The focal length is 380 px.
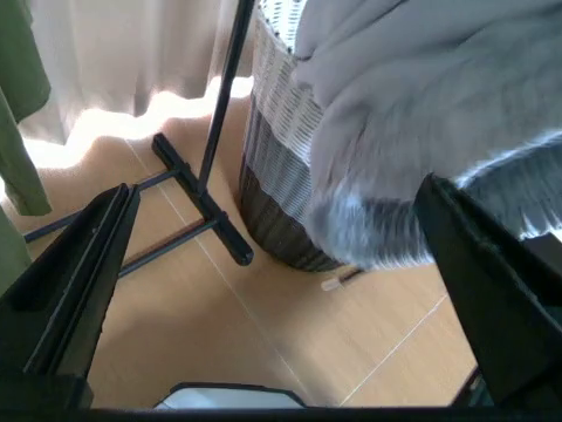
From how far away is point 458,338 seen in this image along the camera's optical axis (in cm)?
97.0

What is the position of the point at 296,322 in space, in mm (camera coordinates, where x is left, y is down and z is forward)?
(-32, 249, 849)

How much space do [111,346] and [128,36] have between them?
60.2 cm

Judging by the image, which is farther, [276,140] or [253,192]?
[253,192]

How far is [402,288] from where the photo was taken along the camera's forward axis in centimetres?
99.0

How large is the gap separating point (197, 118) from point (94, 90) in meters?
0.291

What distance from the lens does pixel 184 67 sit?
878 mm

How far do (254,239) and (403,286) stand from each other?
401 millimetres

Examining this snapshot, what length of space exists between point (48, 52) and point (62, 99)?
0.107m

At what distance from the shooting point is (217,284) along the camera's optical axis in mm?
831

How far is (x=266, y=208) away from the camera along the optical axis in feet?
2.665

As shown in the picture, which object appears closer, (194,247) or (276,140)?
(276,140)

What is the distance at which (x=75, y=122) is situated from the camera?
0.786 m

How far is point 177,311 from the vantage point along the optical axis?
0.772m

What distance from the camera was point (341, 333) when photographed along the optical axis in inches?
34.34

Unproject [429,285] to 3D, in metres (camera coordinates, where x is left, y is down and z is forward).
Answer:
(-0.380, 0.194, 1.020)

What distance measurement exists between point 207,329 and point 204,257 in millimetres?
161

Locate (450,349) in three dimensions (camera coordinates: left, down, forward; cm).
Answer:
(-40.3, 33.5, 94.8)

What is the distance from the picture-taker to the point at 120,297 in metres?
0.741

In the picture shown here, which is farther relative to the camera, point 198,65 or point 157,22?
point 198,65

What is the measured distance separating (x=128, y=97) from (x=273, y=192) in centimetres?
40.8
